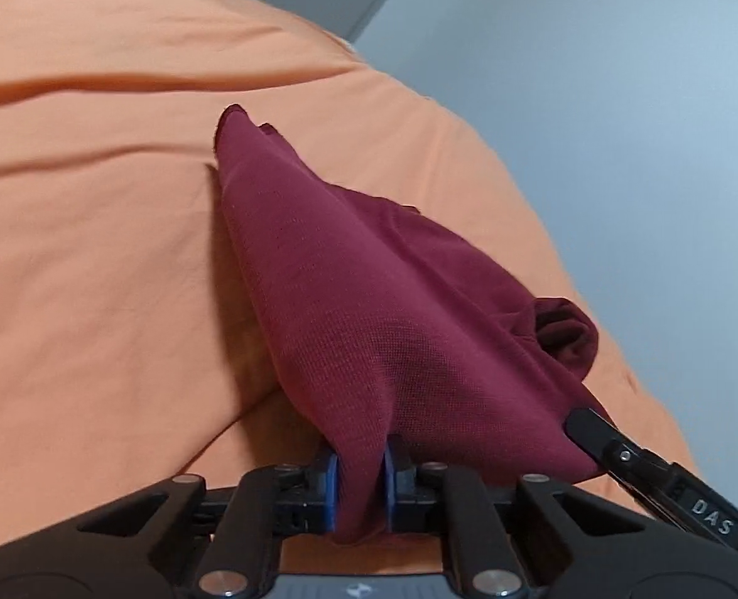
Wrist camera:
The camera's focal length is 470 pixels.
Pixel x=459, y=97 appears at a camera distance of 229 cm.
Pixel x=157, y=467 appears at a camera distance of 16 cm.
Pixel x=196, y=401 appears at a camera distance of 19 cm.
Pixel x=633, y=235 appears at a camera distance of 143 cm.
